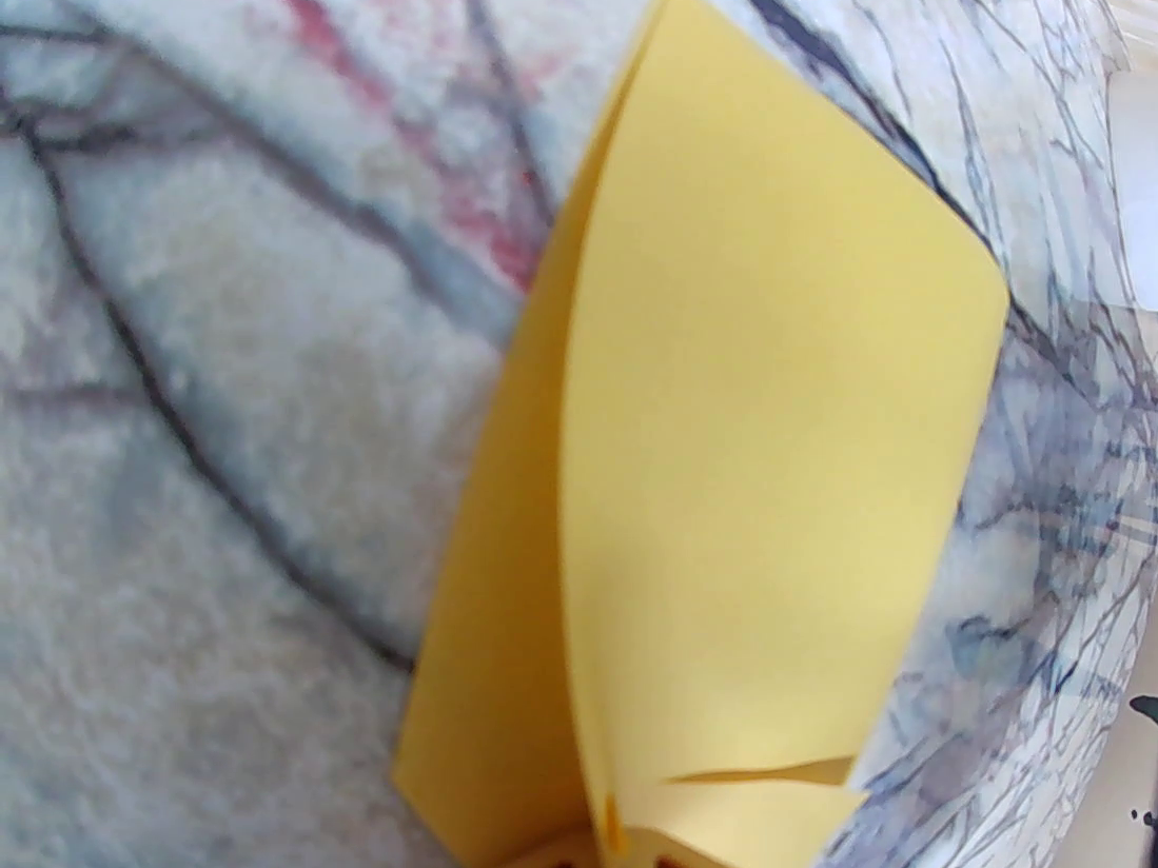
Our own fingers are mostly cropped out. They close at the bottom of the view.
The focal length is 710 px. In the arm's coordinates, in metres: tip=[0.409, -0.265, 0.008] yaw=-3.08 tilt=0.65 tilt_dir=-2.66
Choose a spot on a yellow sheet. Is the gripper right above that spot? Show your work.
Yellow sheet: pixel (761, 328)
Going straight down, the gripper lands at: (574, 835)
Offset right in the image ≈ 0.025 m
Offset up in the image ≈ 0.070 m
Image right, in the arm's axes = (cos(yaw), sin(yaw)) = (cos(-3.08), sin(-3.08)) = (-0.998, -0.062)
Image up, in the arm's axes = (-sin(yaw), cos(yaw)) = (0.062, -0.998)
Move = offset right · image right + offset up · image up = 0.025 · (-0.998, -0.062) + 0.070 · (0.062, -0.998) = (-0.021, -0.071) m
Target = tip + move = (0.409, -0.265) + (-0.021, -0.071) = (0.388, -0.336) m
Distance to move = √((-0.021)² + (-0.071)²) = 0.074 m
Lined up (within 0.02 m)? 0.074 ≥ 0.02, so no
